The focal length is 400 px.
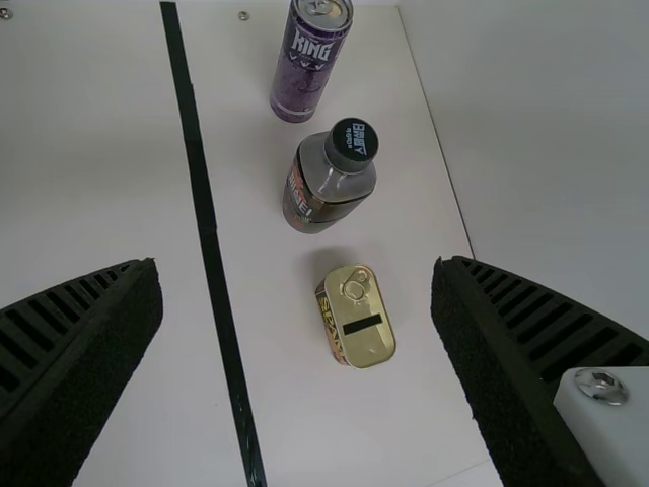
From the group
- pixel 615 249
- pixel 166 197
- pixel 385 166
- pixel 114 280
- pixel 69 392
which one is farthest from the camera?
pixel 385 166

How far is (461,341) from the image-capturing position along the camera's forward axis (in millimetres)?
94

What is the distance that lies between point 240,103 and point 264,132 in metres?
0.04

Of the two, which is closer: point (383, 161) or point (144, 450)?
point (144, 450)

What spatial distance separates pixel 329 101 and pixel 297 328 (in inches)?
11.10

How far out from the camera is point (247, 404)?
0.39 m

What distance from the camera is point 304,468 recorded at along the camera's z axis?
390 mm

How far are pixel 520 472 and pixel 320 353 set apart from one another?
36.6 cm

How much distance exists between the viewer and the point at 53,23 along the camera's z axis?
1.432 feet

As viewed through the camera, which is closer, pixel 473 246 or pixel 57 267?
pixel 57 267

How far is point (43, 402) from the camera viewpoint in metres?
0.06

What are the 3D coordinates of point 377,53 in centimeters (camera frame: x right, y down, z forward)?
(7.2, -25.9, 54.2)

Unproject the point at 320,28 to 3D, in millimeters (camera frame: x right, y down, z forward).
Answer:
(-4, -185, 342)

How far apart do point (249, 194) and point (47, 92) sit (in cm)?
23.6

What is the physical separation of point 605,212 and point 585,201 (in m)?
0.02

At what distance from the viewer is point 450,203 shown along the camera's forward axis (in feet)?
1.68

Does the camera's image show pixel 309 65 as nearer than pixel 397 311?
Yes

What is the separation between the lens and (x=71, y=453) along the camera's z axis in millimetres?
71

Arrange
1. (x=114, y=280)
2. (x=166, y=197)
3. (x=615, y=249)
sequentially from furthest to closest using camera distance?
(x=166, y=197)
(x=615, y=249)
(x=114, y=280)

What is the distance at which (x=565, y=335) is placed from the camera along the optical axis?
0.255 feet

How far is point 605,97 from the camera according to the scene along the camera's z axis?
32.6 centimetres

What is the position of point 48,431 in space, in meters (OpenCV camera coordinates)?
(-0.045, 0.031, 0.065)

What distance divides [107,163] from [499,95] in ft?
1.39
